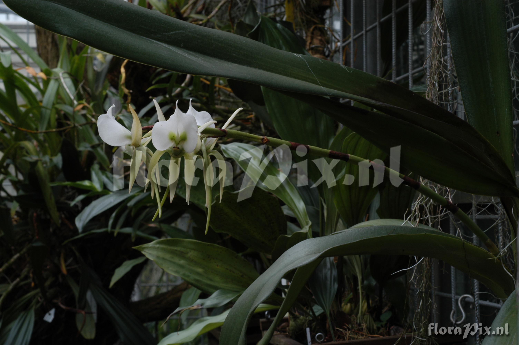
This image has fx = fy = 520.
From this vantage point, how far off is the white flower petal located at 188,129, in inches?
approx. 24.9 inches
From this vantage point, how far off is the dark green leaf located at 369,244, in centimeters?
approx. 70.9 centimeters
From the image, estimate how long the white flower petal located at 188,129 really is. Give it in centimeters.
approx. 5.5 centimeters
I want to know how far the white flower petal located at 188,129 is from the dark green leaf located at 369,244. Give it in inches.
approx. 11.4 inches
